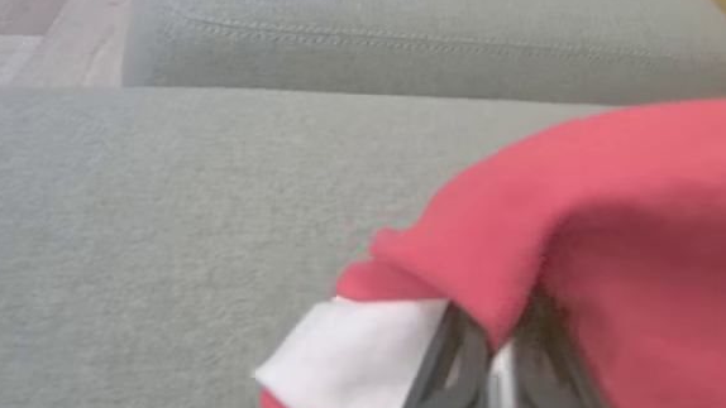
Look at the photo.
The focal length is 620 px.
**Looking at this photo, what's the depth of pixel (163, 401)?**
0.186 m

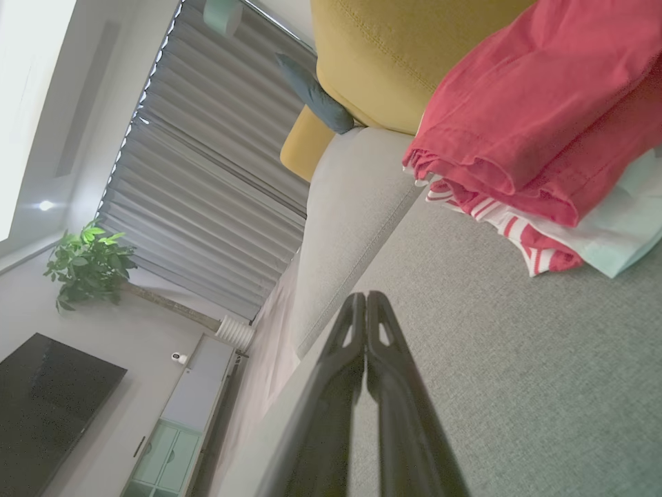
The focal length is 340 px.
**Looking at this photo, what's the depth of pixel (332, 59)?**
0.830 m

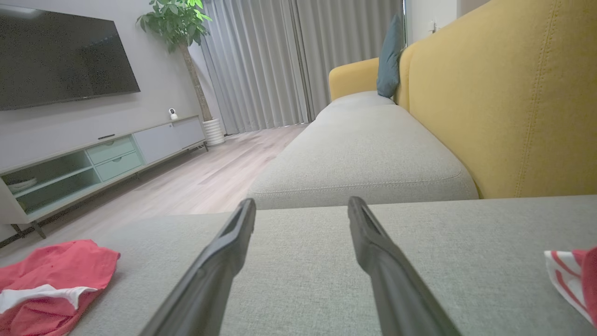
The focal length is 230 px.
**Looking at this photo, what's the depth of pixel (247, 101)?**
3.781 m

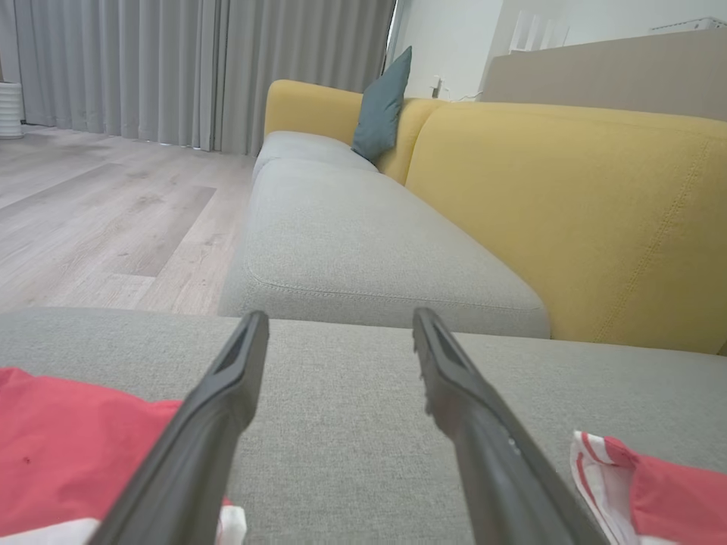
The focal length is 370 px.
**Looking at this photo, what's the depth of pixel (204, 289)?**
1.092 m

